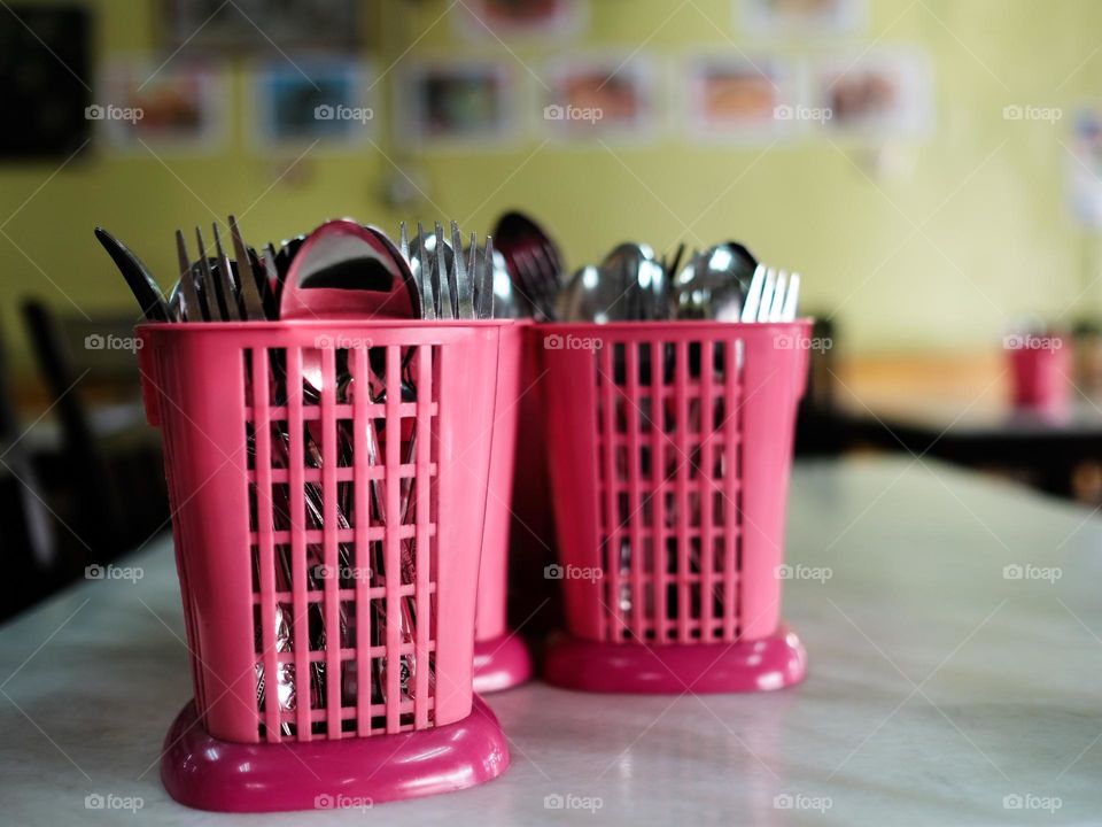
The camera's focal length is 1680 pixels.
What distance separates the pink plastic basket at x=321, y=559 from the camera, in centimeters?
~57 centimetres
Which one is more distant from the lens: the pink basket base at x=330, y=765 or the spot at x=653, y=472?
the spot at x=653, y=472
Between the pink plastic basket at x=321, y=559 and the pink basket base at x=330, y=765, how far is it, in centimeters?
~7 centimetres
How much further from the lens than the spot at x=286, y=309 is the spot at x=576, y=692, in centimeters?
~13 centimetres
Looking at this photo, what's the depth of the spot at x=656, y=442, in centimeters?
~67 centimetres
What's the distance between the spot at x=656, y=442 and the spot at x=286, y=309, in centimeters?
~18 centimetres
